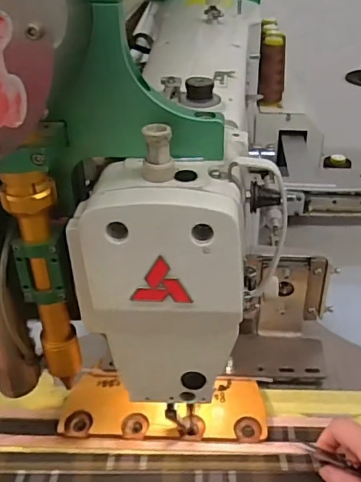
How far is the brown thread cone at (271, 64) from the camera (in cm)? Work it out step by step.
Edge pixels: (273, 32), (270, 105)
True size ~ 12.8 cm
Apparent size = sqrt((273 - 270)**2 + (105 - 32)**2) = 73 px
Focal length ~ 500 px
Depth = focal length * true size / apparent size = 500 * 12.8 / 73 = 87.7 cm
